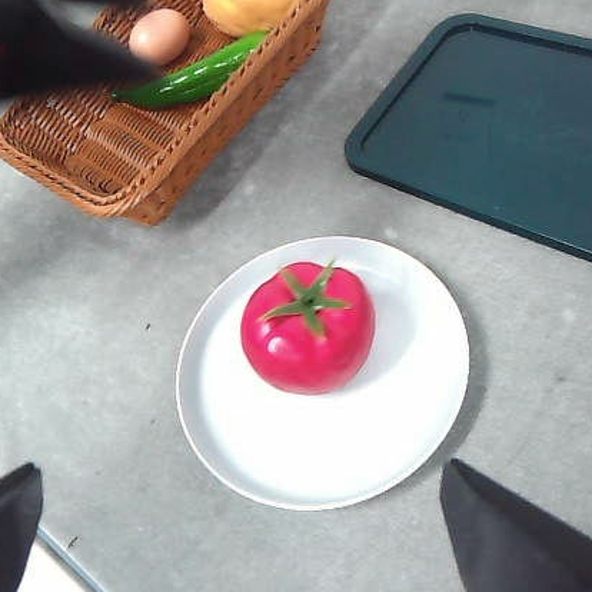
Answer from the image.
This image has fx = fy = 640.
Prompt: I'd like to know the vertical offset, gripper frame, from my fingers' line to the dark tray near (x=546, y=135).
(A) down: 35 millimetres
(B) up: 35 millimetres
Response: (B) up: 35 millimetres

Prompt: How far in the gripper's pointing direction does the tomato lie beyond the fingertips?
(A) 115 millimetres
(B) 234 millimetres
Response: (B) 234 millimetres

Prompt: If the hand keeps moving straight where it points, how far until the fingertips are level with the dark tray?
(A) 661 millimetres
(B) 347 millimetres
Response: (B) 347 millimetres

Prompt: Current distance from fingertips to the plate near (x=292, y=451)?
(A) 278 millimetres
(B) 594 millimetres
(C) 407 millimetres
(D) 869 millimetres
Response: (A) 278 millimetres

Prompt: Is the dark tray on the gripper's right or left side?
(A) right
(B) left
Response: (A) right

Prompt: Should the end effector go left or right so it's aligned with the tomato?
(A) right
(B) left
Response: (A) right

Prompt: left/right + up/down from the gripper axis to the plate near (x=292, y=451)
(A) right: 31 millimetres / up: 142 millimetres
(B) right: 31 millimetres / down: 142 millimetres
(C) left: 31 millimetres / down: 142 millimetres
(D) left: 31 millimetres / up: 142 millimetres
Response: (B) right: 31 millimetres / down: 142 millimetres

